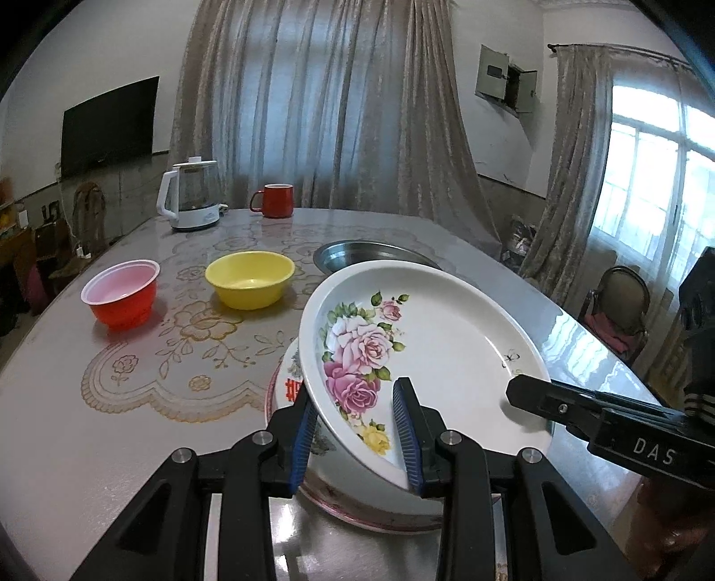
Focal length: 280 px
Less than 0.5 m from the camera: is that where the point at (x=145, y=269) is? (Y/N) Y
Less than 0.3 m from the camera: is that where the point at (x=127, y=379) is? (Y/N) Y
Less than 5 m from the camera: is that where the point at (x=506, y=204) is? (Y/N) Y
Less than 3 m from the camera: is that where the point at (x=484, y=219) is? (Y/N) Y
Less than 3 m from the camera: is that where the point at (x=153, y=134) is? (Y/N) Y
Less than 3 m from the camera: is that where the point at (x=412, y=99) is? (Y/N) Y
